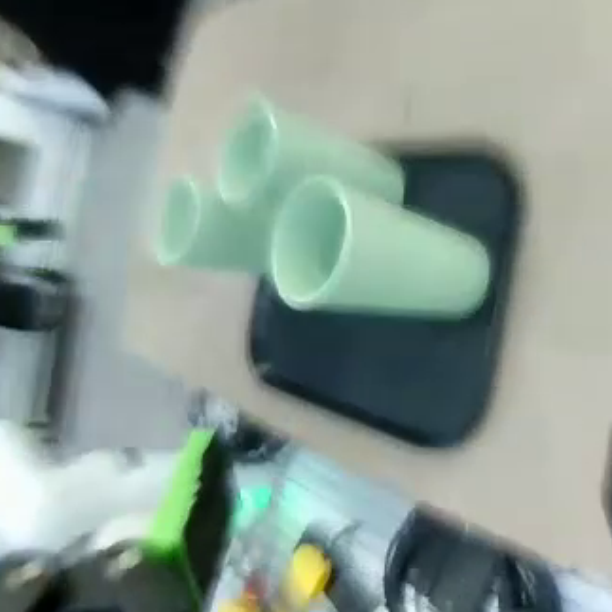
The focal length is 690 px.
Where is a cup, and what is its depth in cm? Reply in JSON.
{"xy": [347, 249], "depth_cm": 43.3}
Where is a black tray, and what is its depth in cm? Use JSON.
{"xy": [410, 378], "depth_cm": 59.4}
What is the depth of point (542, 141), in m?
0.541
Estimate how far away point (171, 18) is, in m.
1.818
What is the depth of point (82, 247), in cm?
400.4
